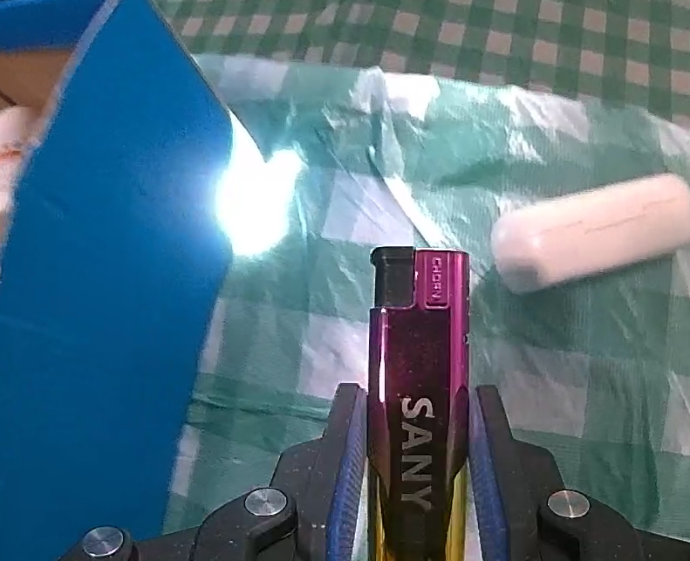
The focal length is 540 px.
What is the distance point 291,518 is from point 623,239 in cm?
13.0

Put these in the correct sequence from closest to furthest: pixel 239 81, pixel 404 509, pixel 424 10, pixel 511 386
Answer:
pixel 404 509 → pixel 511 386 → pixel 239 81 → pixel 424 10

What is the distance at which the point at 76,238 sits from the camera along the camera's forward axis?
4.87 inches

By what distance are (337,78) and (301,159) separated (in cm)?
4.2

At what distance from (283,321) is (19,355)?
10.7cm

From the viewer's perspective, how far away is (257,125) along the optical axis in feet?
0.748

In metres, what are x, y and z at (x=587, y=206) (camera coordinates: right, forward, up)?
(0.075, 0.154, 0.023)

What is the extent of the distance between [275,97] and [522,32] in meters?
0.498

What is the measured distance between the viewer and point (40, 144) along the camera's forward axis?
10.4cm

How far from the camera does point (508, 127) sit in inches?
7.90

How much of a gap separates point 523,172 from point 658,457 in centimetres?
11.9

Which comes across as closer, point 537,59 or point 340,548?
point 340,548

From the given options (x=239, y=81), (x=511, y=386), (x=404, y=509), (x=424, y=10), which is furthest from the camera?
(x=424, y=10)

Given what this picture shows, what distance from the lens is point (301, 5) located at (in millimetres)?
680

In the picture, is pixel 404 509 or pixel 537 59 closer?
pixel 404 509

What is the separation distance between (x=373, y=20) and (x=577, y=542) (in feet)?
2.193

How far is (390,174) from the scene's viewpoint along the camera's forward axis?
0.685 feet

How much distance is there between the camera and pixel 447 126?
208mm

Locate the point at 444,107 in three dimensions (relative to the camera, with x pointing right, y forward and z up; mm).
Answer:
(40, 210, 71)

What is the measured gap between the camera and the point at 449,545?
0.107 m

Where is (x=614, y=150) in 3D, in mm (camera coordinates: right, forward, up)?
(105, 189, 52)

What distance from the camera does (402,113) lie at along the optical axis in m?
0.214
